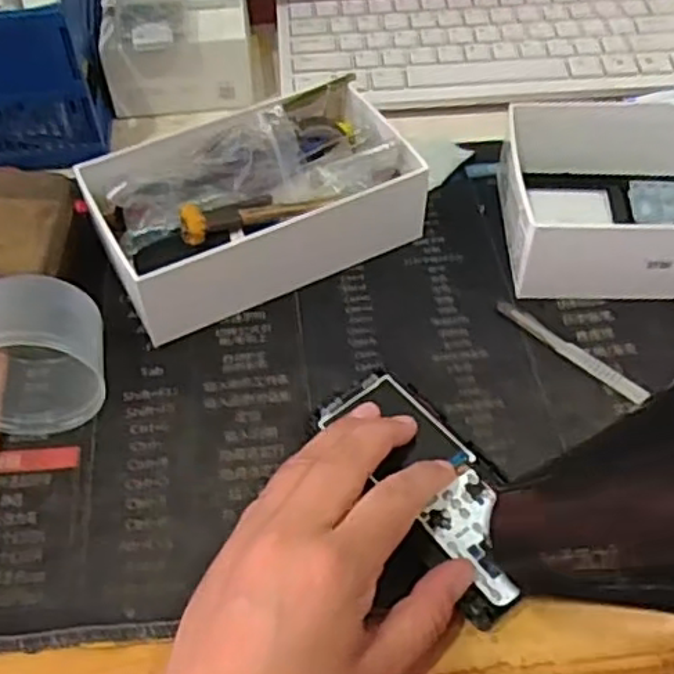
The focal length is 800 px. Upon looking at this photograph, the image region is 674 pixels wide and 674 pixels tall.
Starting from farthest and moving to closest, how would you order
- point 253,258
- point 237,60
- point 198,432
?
point 237,60 > point 253,258 > point 198,432

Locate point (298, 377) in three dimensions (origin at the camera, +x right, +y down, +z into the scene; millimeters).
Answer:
(-20, 21, 406)

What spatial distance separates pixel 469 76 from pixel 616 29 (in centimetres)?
11.5

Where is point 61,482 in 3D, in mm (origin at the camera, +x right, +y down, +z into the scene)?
(-129, 68, 369)

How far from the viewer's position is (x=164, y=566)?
34.3 cm

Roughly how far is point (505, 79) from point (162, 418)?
0.324 metres

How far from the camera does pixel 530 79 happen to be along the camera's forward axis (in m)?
0.535

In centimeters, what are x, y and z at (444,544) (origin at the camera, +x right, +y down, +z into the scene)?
(4.6, 8.8, 33.7)

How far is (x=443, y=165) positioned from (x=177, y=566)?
0.950ft

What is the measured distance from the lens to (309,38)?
22.07 inches

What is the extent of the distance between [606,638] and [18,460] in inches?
10.80

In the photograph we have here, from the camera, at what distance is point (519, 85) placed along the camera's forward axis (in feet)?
1.747

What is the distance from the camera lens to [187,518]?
357 mm

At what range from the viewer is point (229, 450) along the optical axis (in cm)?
37.7

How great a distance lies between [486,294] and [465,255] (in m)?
0.033

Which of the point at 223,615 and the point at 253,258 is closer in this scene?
the point at 223,615

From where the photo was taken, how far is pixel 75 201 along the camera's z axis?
1.436 ft

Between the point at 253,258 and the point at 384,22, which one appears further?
the point at 384,22

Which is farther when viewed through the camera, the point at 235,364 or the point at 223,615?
the point at 235,364

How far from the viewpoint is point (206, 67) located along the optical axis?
52.3cm

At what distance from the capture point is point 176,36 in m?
0.503

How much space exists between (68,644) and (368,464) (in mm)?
144

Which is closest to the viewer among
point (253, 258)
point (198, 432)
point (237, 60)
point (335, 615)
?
point (335, 615)
